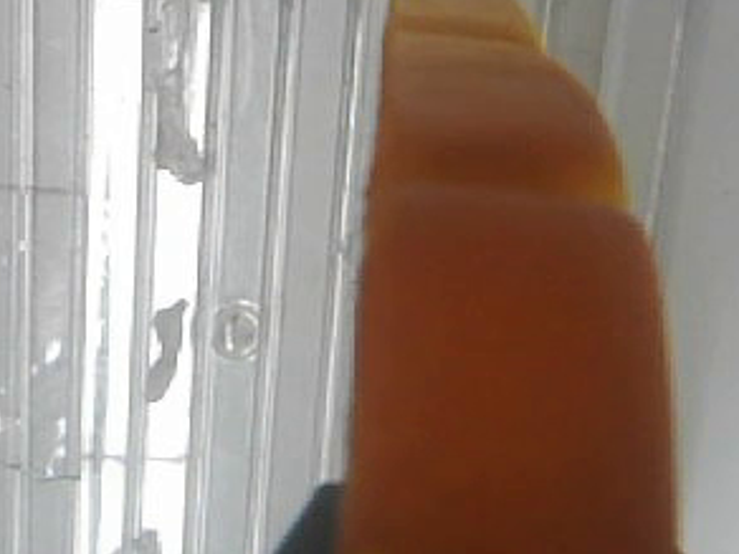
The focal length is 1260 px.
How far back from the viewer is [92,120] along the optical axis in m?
0.211

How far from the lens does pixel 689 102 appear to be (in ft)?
0.646

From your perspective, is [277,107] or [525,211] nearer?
[525,211]

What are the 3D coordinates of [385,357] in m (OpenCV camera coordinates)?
(0.001, 0.005, 0.075)

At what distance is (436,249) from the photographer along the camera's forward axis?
79 millimetres

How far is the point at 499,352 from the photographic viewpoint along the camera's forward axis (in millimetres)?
75

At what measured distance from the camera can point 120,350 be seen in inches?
8.77

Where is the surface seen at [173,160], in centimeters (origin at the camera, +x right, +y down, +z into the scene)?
(-3.2, -1.9, 21.1)

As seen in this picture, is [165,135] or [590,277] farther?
[165,135]

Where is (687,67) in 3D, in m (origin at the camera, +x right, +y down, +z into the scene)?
(0.050, -0.033, 0.195)

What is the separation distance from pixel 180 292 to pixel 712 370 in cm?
9.1

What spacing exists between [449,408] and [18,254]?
6.30 inches

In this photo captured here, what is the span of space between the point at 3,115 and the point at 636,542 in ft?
0.538

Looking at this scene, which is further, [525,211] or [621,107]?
[621,107]

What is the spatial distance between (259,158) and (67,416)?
0.194 feet

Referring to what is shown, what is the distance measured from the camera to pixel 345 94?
203 mm

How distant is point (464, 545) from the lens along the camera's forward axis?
72 mm

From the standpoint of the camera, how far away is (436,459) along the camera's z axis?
0.073m

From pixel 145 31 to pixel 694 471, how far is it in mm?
118

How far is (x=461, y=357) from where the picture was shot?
0.244 ft
